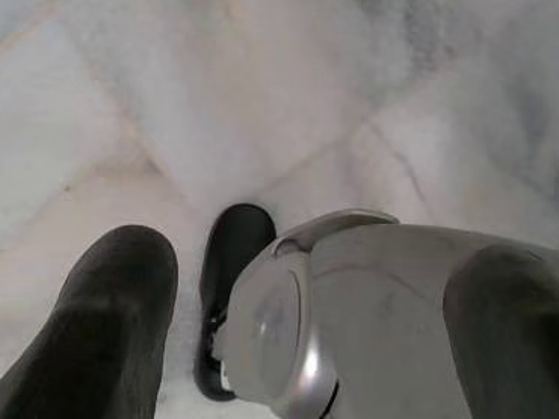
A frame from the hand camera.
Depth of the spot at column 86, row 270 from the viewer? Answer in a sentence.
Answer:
From the lens, the spot at column 86, row 270 is about 3 in away.
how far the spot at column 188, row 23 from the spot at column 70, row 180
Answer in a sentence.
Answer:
A string stretched from the spot at column 188, row 23 to the spot at column 70, row 180 would measure 8 in.
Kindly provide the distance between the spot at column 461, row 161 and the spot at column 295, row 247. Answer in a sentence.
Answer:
The segment joining the spot at column 461, row 161 and the spot at column 295, row 247 has a length of 15 in.
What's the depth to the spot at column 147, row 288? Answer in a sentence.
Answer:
The estimated depth of the spot at column 147, row 288 from the camera is 3 in.
